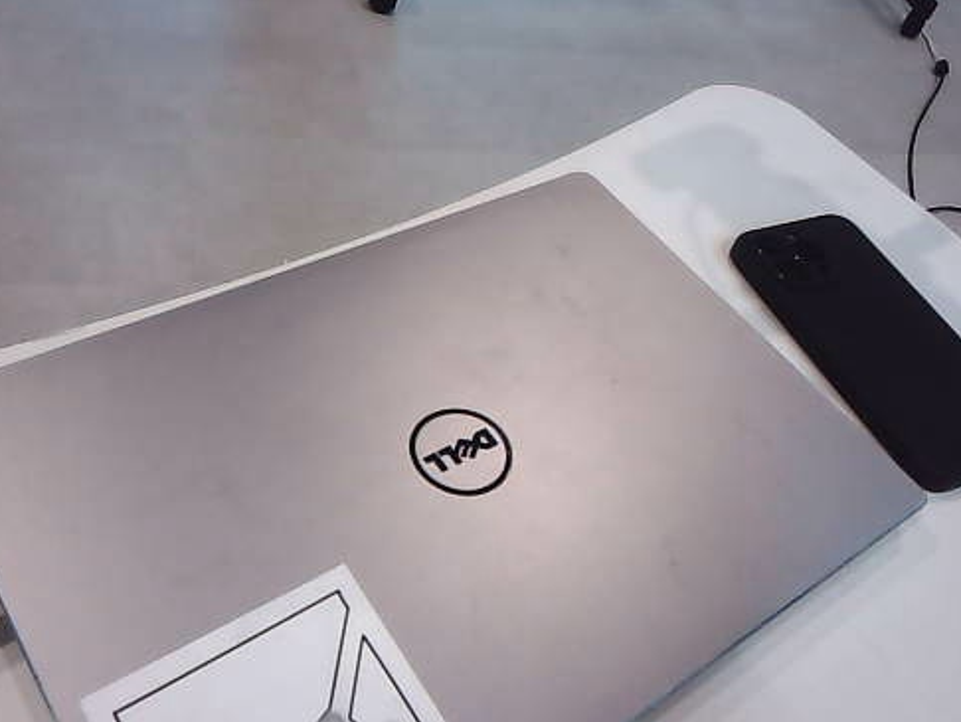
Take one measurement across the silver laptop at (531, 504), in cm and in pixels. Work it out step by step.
True size ≈ 32.5 cm
Edge pixels: (35, 676), (826, 403)
Size in the image = √((826 − 35)² + (676 − 403)²) = 837 px
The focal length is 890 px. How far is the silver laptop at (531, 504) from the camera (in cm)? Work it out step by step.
Depth = focal length × true size / size in the image = 890 × 32.5 / 837 = 34.6 cm
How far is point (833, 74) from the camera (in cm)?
200.8
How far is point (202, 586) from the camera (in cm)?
29.6
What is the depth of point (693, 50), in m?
1.960
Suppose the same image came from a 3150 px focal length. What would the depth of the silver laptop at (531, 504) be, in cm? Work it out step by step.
Depth = focal length × true size / size in the image = 3150 × 32.5 / 837 = 122.3 cm
